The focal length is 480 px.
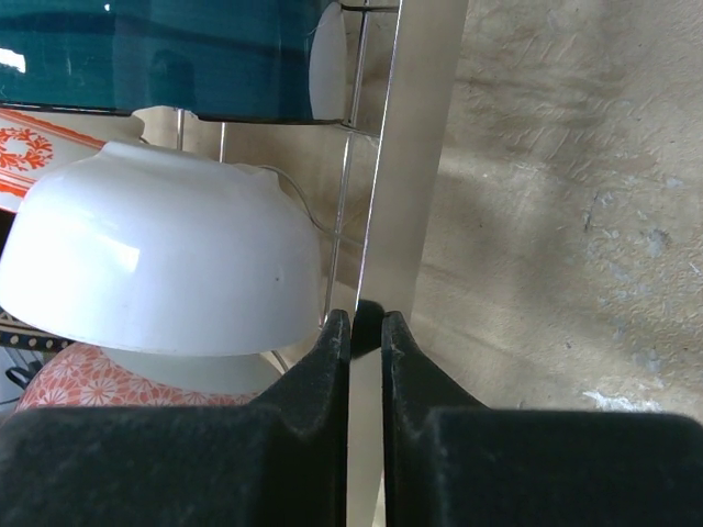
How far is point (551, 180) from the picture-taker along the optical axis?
0.170m

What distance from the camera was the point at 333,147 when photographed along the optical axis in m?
0.242

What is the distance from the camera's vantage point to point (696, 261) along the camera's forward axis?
14.2cm

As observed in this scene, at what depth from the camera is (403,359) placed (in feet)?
0.332

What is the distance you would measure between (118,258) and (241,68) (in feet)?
0.207

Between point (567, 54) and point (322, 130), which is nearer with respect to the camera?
point (567, 54)

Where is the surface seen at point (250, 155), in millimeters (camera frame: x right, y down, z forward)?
(-60, -64, 288)

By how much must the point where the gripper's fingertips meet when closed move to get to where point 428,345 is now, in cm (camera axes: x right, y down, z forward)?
(3.0, 1.9, 6.4)

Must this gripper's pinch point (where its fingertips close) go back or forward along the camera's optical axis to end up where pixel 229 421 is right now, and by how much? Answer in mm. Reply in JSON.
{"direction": "back", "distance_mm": 115}

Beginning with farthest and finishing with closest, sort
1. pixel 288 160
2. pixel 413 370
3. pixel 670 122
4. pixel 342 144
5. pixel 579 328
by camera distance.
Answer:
1. pixel 288 160
2. pixel 342 144
3. pixel 579 328
4. pixel 670 122
5. pixel 413 370

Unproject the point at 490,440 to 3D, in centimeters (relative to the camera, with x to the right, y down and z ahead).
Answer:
(1.0, 1.2, 3.3)

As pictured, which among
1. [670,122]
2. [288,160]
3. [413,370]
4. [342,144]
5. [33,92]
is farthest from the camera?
[288,160]

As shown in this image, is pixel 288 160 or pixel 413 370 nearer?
pixel 413 370

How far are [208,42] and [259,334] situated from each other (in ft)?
0.273

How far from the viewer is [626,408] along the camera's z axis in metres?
0.160

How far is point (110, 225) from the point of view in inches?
5.48

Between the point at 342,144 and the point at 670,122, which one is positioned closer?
the point at 670,122

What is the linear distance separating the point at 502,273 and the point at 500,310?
0.048 feet

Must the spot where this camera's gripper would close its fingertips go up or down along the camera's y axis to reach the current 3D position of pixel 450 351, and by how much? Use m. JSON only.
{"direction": "down", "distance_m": 0.021}

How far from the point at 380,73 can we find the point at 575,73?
0.086m

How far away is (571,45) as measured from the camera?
16.1cm

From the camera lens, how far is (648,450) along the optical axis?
32 millimetres

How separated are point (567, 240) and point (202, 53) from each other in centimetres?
13.2

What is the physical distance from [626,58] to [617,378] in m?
0.107

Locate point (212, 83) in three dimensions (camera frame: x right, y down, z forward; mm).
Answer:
(-36, -46, 125)

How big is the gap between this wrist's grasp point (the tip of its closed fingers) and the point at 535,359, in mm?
75

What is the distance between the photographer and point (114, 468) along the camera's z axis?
0.033m
